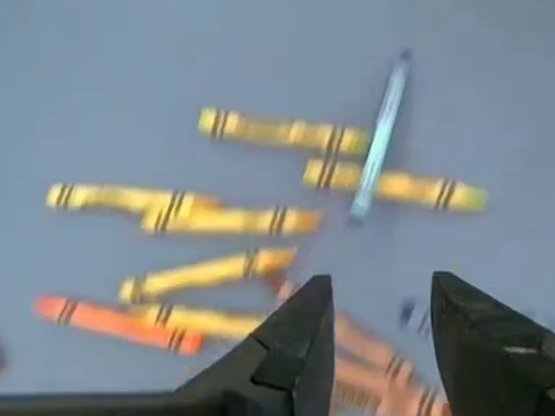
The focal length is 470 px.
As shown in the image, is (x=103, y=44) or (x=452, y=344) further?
(x=103, y=44)

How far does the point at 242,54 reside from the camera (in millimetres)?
256

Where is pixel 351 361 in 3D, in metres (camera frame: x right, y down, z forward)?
(0.038, 0.078, 0.236)

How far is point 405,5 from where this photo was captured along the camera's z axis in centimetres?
24.1

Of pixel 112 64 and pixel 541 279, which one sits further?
pixel 112 64

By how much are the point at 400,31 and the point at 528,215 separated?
115mm

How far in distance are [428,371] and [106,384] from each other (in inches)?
6.67

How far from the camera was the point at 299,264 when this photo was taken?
9.64 inches

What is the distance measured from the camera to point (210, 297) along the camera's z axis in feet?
0.83

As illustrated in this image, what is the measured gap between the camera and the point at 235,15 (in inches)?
10.15

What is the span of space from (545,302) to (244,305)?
0.15m

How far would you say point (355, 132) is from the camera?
9.51 inches

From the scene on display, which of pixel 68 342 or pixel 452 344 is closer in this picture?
pixel 452 344

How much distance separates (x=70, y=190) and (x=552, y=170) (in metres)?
0.25

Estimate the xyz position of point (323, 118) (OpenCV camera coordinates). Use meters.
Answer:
(0.025, -0.047, 0.246)

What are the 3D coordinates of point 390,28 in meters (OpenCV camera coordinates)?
(0.059, -0.093, 0.242)

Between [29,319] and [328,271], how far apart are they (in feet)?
0.54

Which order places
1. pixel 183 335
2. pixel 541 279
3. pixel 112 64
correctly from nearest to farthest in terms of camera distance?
pixel 541 279
pixel 183 335
pixel 112 64

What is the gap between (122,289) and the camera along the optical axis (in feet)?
0.84

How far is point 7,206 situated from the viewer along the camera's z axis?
0.28 m

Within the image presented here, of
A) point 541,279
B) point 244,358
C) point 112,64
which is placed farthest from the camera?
point 112,64

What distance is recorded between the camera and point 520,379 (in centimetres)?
5.9

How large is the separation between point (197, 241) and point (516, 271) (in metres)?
0.17
